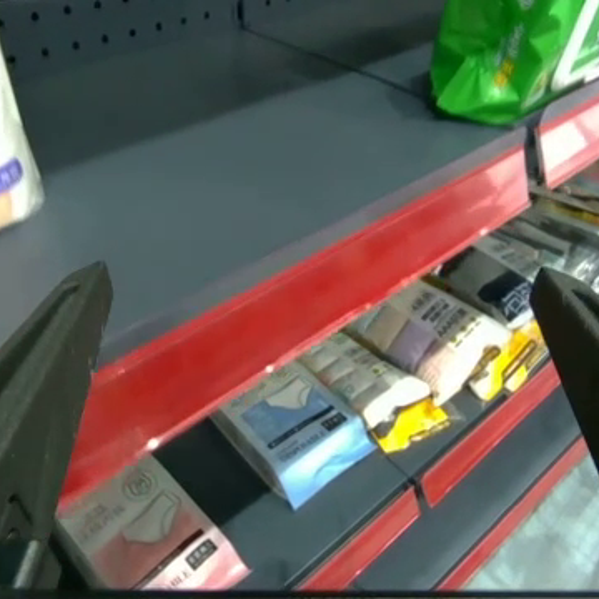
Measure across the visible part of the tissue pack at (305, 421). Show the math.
Actual size: about 12.9 cm
Edges: (253, 466), (336, 396)
Size in pixels = sqrt((336 - 253)^2 + (466 - 396)^2) = 109 px
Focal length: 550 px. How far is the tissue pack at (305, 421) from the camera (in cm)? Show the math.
Distance = focal length * actual size / size in pixels = 550 * 12.9 / 109 = 65.1 cm
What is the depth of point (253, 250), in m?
0.251
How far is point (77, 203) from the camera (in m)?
0.290
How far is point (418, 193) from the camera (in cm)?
29.0
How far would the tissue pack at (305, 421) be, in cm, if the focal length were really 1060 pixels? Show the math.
Distance = focal length * actual size / size in pixels = 1060 * 12.9 / 109 = 125.4 cm
